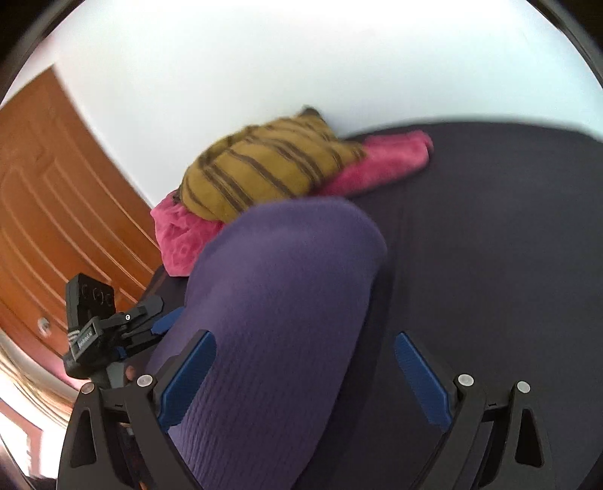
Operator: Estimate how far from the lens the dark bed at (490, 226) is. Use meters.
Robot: About 0.176 meters
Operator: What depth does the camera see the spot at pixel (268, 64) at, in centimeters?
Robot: About 33.9 centimeters
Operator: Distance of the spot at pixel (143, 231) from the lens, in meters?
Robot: About 0.956 meters
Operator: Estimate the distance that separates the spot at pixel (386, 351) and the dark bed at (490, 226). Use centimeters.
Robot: About 16.2 centimeters
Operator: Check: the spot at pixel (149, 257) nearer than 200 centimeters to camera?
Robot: Yes
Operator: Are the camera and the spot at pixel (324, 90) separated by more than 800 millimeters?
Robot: No
